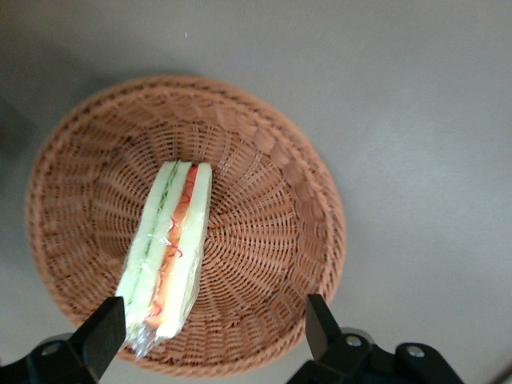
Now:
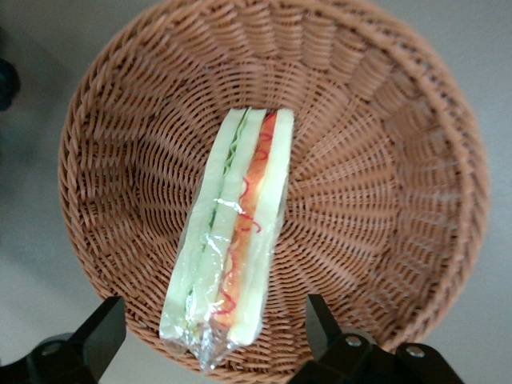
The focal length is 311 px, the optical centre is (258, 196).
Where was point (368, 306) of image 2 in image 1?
[278, 307]
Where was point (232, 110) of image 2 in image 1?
[166, 162]
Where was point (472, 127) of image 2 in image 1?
[327, 181]
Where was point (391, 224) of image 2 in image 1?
[293, 245]
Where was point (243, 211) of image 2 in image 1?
[169, 242]
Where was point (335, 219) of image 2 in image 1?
[249, 242]
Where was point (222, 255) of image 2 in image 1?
[153, 275]
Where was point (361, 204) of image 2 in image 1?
[268, 230]
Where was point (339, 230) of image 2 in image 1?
[253, 250]
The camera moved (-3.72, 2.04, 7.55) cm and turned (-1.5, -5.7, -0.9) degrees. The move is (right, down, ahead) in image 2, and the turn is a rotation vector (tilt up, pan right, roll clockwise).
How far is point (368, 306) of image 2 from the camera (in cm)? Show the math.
In image 1: (278, 307)
Lens distortion: small
With the camera's turn undone = (278, 307) rotated by (1.5, 5.7, 0.9) degrees = (307, 300)
Parallax in x = 307 - 368 = -61 px
Pixels from centre = 307 - 258 = 49 px
Depth = (focal length * move right - pixels from centre * move ahead) / parallax = (311 * (-3.72) - 49 * 7.55) / (-61) = (-1156.92 - 369.95) / (-61) = -1526.87 / (-61) = 25.0 cm
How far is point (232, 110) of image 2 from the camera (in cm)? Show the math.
In image 1: (166, 162)
Lens distortion: small
With the camera's turn undone = (166, 162) rotated by (1.5, 5.7, 0.9) degrees = (199, 153)
Parallax in y = 153 - 110 = 43 px
Pixels from centre = 153 - 196 = -43 px
Depth = (focal length * move down - pixels from centre * move ahead) / parallax = (311 * 2.04 - (-43) * 7.55) / 43 = (634.44 - (-324.65)) / 43 = 959.09 / 43 = 22.3 cm
